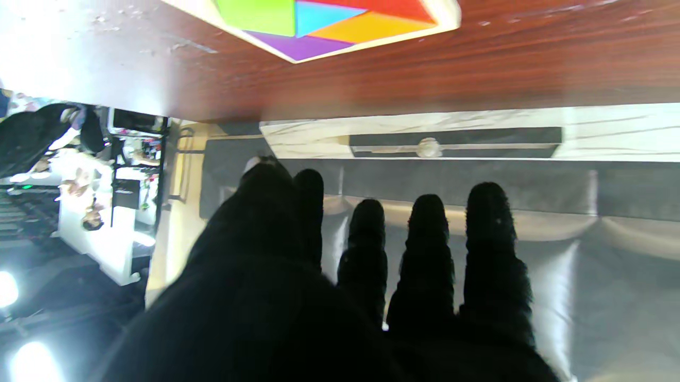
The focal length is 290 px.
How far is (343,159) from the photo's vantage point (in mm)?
618

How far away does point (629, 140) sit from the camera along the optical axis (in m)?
0.39

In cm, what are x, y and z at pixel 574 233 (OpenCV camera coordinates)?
(33.9, 6.9, 42.2)

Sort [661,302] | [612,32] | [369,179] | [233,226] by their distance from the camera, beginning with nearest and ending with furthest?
[233,226] < [612,32] < [661,302] < [369,179]

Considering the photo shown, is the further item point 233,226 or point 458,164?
point 458,164

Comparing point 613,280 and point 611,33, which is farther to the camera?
point 613,280

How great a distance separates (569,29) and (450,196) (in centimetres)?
34.7

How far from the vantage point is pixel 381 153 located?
575mm

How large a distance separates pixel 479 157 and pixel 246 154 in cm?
53.5

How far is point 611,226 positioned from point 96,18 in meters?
0.62

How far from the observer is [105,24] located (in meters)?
0.23

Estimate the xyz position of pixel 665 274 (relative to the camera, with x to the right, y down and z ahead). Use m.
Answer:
(0.423, 0.115, 0.371)

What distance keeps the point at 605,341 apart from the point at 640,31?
0.43 metres

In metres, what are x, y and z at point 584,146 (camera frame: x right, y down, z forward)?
(0.348, -0.058, 0.414)

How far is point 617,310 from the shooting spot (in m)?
0.40

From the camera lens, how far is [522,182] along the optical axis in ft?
1.50

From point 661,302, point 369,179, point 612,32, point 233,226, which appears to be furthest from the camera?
point 369,179

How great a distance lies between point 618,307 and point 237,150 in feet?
2.59

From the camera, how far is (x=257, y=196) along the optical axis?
7.9 centimetres

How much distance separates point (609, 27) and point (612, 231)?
0.34m

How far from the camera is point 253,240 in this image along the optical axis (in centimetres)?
6.9

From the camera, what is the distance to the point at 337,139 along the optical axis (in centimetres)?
60.6
